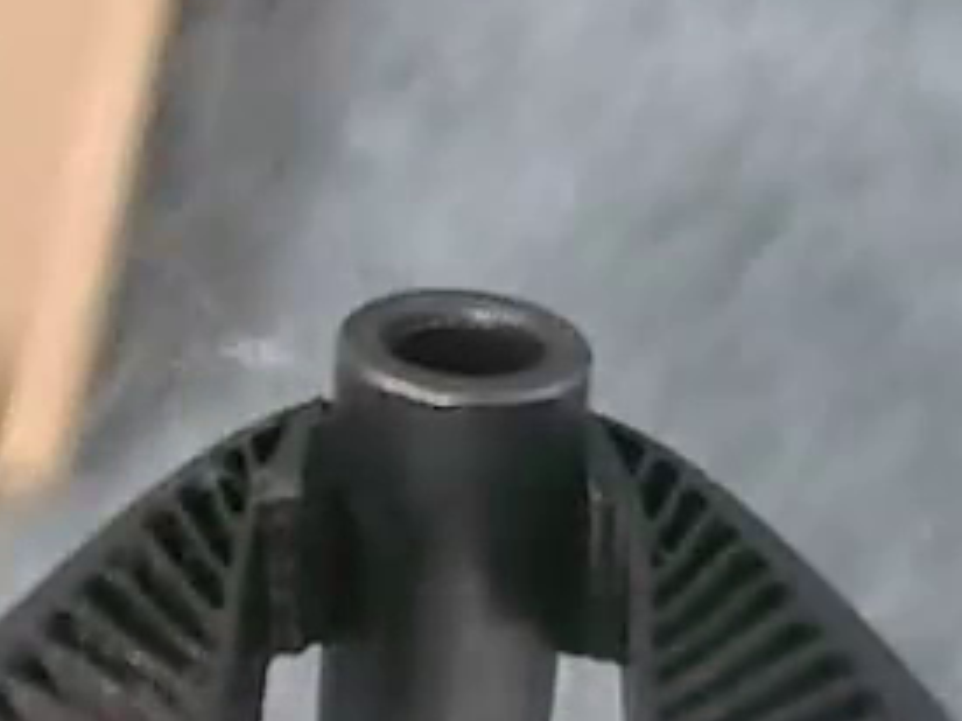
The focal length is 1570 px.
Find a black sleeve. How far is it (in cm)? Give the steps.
Location: (453, 572)
Opposite edges: (297, 574), (604, 524)
Span in pixels = √((604 − 297)² + (574 − 524)²) = 311 px
True span ≈ 2.2 cm
Distance = focal length × true span ÷ span in pixels = 1570 × 2.2 ÷ 311 = 11.1 cm
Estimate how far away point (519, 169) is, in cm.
20.7
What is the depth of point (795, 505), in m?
0.205
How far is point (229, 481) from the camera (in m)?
0.112
